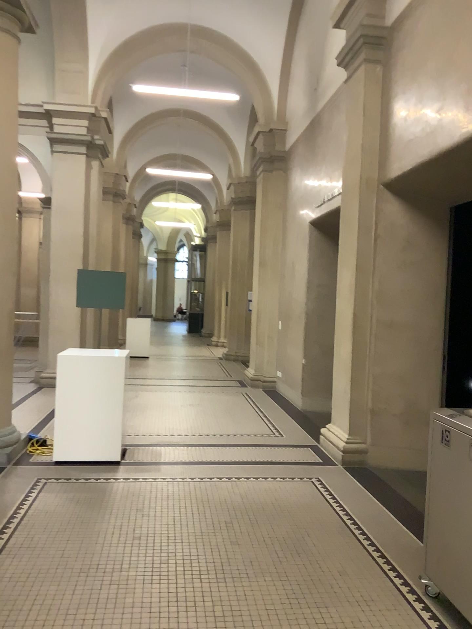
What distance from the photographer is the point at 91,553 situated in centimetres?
312

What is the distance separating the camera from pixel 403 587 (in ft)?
9.44

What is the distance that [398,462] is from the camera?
16.3 ft

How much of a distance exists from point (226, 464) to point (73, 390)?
5.13ft

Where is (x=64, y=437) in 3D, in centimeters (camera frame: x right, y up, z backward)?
(-157, -119, -482)

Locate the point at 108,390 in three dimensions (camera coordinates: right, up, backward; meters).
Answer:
(-1.17, -0.77, -4.83)

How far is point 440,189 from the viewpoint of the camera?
4539 millimetres

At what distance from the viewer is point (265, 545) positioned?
3.32 m

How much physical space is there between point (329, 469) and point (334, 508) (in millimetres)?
923

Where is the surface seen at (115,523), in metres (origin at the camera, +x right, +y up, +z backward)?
(-0.80, -1.45, -3.53)

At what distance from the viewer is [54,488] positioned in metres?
4.10

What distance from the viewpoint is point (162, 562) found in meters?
3.04

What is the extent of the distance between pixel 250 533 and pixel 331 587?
29.0 inches

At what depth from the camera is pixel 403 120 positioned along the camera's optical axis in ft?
15.2

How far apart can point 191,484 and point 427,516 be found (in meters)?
2.10

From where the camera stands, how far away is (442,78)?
3951mm
